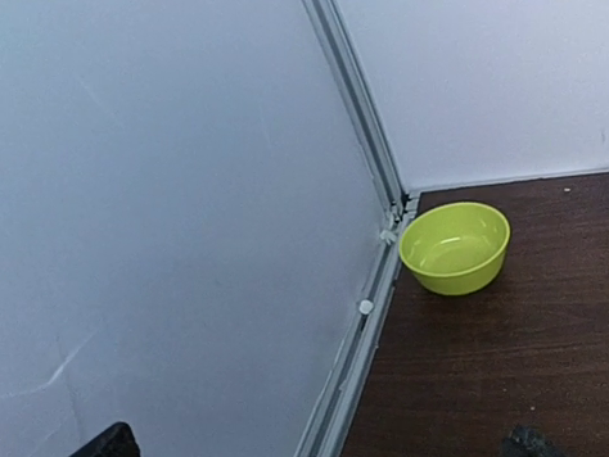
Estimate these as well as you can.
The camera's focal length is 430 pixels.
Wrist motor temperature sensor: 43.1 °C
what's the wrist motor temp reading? The wrist motor temperature reads 43.1 °C.
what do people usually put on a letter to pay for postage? A stamp
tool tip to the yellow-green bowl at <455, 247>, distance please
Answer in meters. about 0.394 m
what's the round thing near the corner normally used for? It's a bowl, normally used for holding food or other small items.
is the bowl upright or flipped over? The bowl is upright, with its open side facing up.
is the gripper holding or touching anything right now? No, nothing
